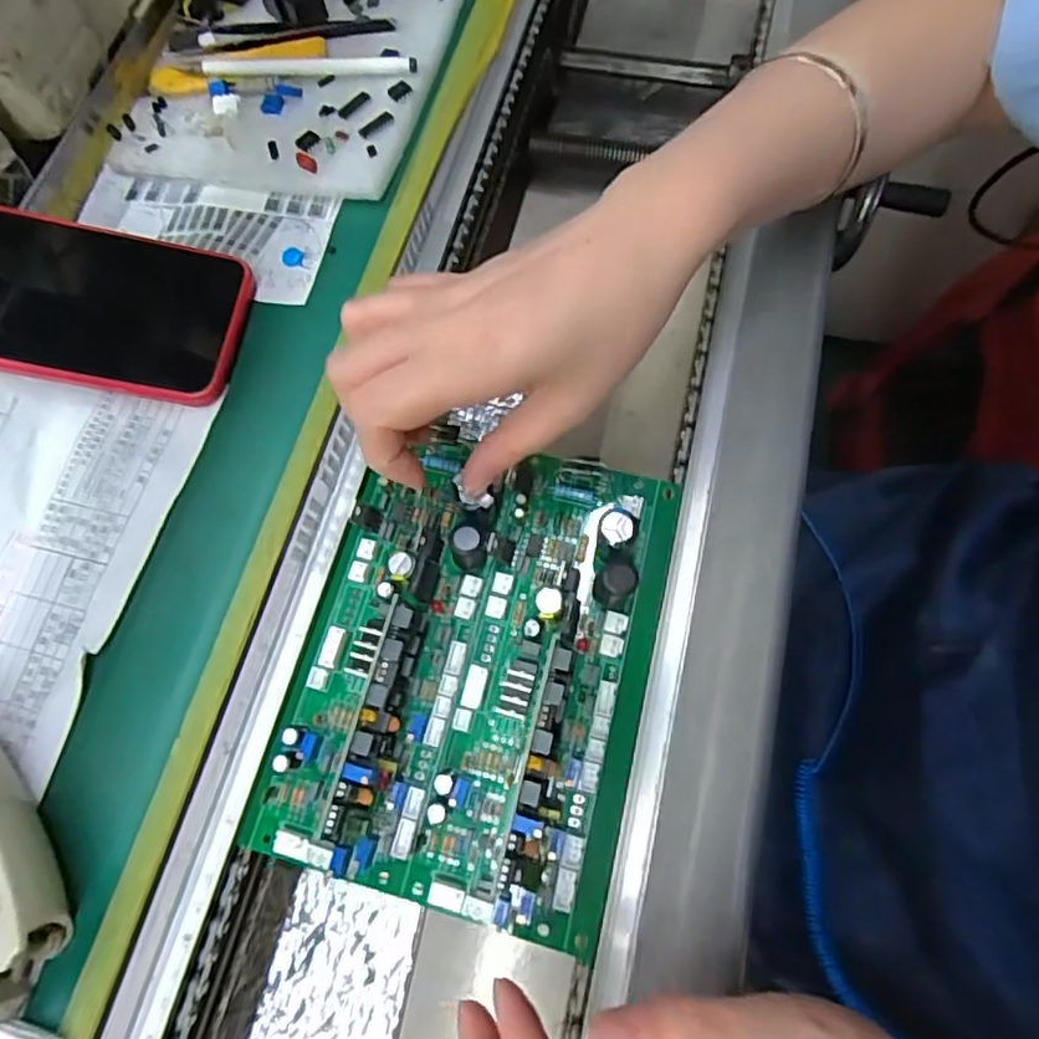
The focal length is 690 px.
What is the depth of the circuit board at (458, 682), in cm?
26.5
